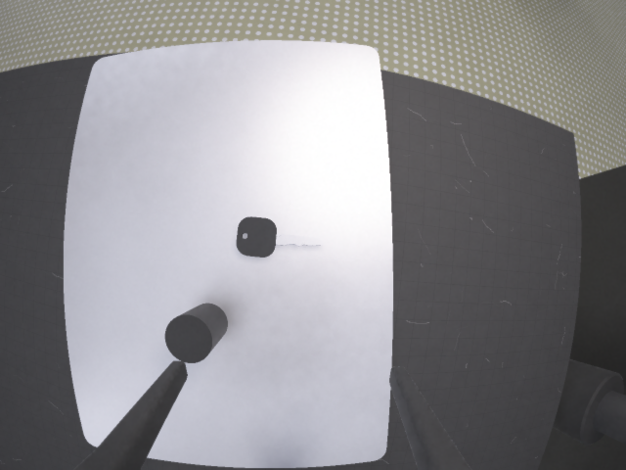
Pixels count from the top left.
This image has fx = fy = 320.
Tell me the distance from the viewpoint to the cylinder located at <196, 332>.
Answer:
roughly 15.9 cm
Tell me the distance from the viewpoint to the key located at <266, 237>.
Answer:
roughly 21.4 cm
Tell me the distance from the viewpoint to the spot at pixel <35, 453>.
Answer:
roughly 17.9 cm
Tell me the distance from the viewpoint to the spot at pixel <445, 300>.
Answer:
roughly 22.8 cm
